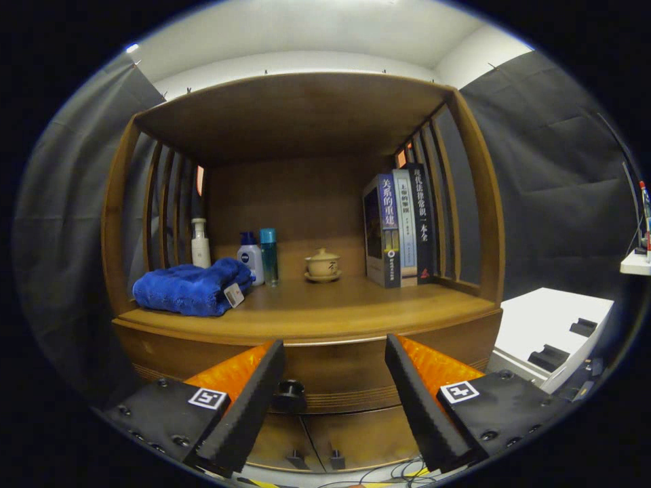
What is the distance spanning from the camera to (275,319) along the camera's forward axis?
271 millimetres

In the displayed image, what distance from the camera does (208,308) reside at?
262 millimetres

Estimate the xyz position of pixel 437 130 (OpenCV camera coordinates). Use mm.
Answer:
(212, -254, 334)

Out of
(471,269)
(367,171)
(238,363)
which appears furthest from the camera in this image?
(471,269)

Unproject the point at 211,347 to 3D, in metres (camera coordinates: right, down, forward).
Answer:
(-0.138, 0.139, 0.212)

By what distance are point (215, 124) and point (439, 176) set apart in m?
0.457

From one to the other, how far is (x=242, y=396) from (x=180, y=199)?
0.524 metres

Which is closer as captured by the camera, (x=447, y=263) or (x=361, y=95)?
(x=361, y=95)

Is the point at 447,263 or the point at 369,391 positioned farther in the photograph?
the point at 447,263

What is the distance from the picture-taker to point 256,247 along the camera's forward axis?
51.9 centimetres

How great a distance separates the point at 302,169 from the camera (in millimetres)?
598

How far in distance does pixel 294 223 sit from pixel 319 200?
98mm

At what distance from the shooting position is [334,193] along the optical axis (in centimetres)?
60.0

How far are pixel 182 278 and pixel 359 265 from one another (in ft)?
1.456

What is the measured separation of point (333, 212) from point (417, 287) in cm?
32.5

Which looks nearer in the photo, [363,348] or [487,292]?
[363,348]

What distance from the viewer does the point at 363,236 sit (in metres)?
0.602

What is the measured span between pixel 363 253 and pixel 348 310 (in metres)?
0.321

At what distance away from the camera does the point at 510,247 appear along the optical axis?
883 millimetres

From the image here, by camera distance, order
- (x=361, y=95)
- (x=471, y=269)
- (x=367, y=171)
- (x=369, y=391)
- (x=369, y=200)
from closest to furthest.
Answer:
(x=369, y=391) < (x=361, y=95) < (x=369, y=200) < (x=367, y=171) < (x=471, y=269)

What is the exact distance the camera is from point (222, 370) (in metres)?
0.093

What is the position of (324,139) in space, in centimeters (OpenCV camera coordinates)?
(-0.4, -29.1, 48.6)

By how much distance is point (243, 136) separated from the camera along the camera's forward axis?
1.389 ft
